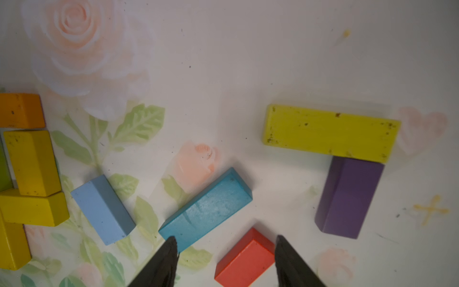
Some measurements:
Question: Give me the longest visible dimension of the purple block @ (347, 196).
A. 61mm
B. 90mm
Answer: A

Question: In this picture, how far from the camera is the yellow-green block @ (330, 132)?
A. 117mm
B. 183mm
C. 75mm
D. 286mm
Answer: A

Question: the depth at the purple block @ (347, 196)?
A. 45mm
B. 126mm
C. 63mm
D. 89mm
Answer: B

